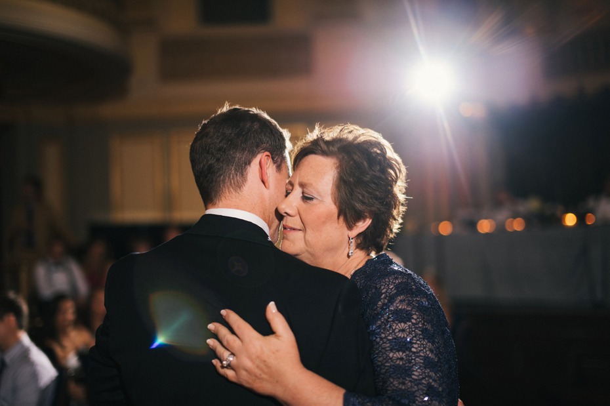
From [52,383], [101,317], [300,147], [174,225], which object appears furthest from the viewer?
[174,225]

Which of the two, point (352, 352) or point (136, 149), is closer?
point (352, 352)

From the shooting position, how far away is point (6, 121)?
26.6 feet

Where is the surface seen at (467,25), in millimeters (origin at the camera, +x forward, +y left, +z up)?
(8625, -2935, 3200)

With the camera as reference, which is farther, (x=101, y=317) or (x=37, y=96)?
(x=37, y=96)

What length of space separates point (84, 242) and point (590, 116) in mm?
7914

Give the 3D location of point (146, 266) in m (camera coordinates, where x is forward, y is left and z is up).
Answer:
(1.18, 0.39, -0.16)

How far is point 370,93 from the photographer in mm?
8383

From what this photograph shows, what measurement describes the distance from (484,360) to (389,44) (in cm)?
558

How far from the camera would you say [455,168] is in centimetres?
891

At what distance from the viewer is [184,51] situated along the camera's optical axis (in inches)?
332

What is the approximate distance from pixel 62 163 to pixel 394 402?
8.52 m

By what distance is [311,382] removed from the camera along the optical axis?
1086 millimetres

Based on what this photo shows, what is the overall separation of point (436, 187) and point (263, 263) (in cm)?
815

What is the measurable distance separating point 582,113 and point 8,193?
31.2ft

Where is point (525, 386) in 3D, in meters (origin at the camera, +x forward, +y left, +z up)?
(4.88, -2.24, -1.87)

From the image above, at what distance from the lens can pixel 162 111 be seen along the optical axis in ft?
27.7

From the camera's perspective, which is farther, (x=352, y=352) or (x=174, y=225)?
(x=174, y=225)

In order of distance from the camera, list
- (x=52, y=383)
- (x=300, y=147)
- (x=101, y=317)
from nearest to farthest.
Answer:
(x=300, y=147)
(x=52, y=383)
(x=101, y=317)

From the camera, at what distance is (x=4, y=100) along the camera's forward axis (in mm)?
7961

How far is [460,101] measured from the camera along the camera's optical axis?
8250mm

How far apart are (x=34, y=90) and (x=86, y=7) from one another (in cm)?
199

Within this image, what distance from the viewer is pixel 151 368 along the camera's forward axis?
1.13m
